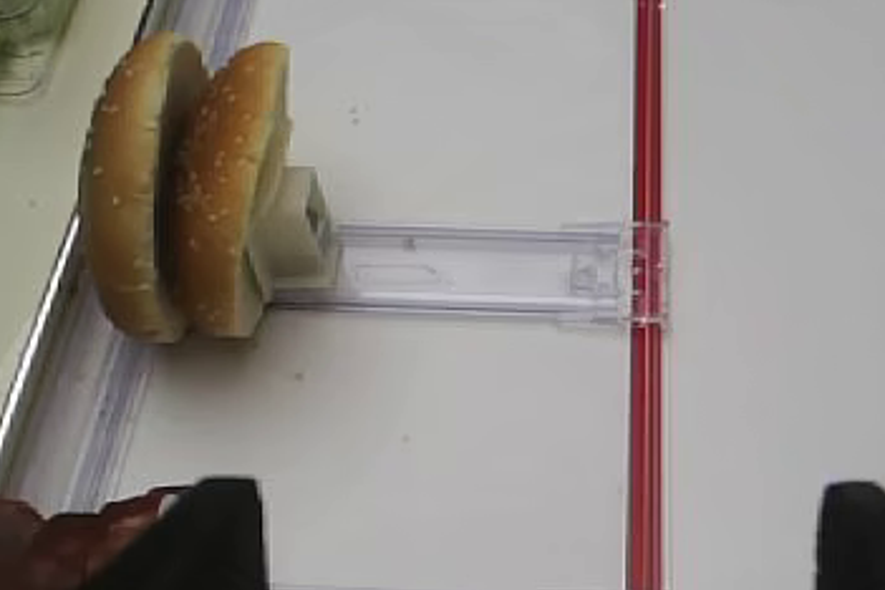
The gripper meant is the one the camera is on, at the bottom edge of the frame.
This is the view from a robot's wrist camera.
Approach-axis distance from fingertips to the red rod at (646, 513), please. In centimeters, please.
The red rod at (646, 513): 17.6 centimeters.

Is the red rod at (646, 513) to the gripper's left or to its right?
Looks like right.

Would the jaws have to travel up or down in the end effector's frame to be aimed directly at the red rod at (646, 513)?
It's down in the gripper's frame.

